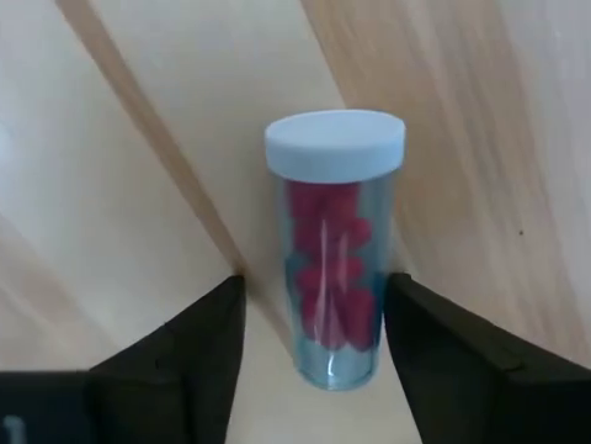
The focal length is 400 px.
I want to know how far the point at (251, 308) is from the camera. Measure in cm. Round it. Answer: 11 centimetres
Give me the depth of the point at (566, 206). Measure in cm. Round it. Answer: 10 centimetres
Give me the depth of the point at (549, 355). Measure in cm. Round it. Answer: 7 centimetres
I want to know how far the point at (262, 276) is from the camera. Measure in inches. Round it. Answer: 4 inches
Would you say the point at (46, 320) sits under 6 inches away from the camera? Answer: yes
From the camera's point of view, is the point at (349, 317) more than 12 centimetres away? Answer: no
